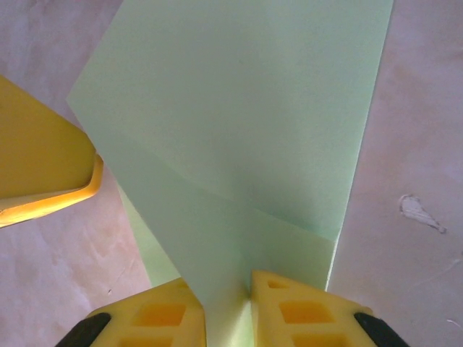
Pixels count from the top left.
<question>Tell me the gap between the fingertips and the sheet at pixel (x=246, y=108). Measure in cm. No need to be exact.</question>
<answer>6cm</answer>
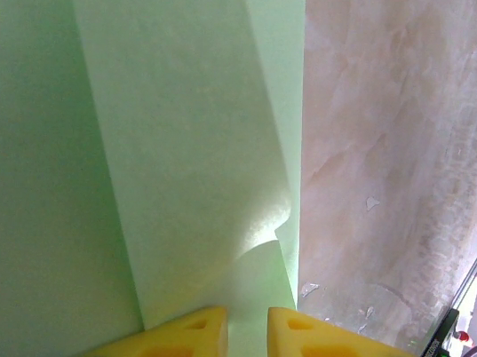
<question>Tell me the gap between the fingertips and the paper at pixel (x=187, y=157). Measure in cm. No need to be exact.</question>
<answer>5cm</answer>
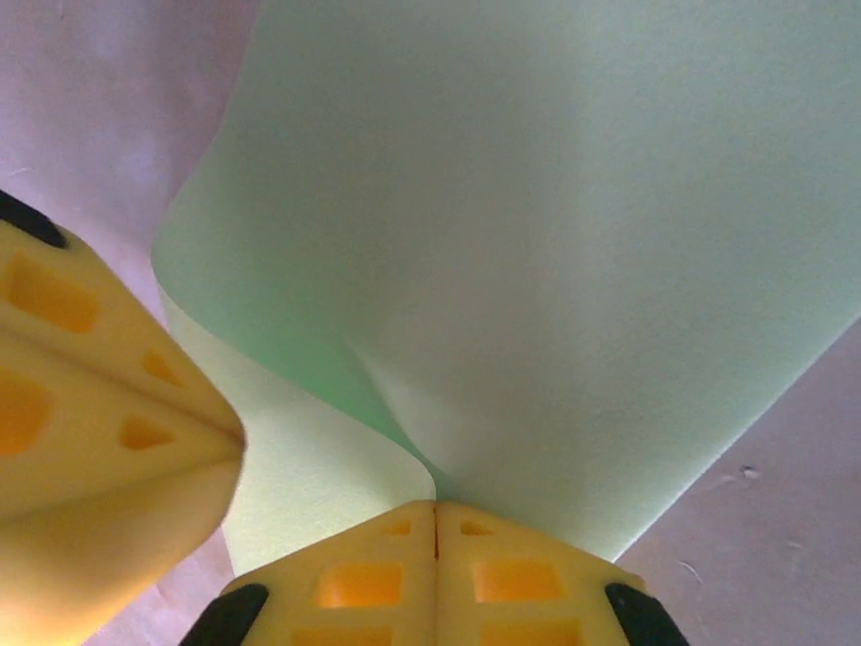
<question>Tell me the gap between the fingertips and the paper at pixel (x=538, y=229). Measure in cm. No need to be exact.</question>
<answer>5cm</answer>
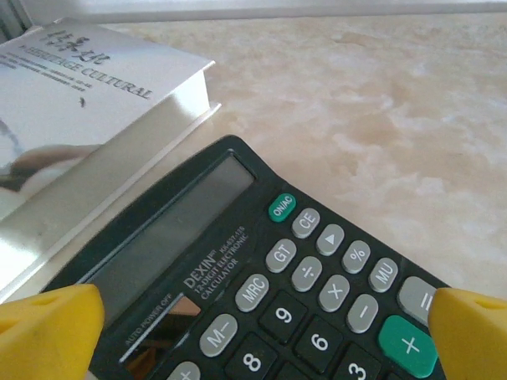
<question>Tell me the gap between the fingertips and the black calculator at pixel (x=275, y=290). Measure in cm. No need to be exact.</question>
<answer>5cm</answer>
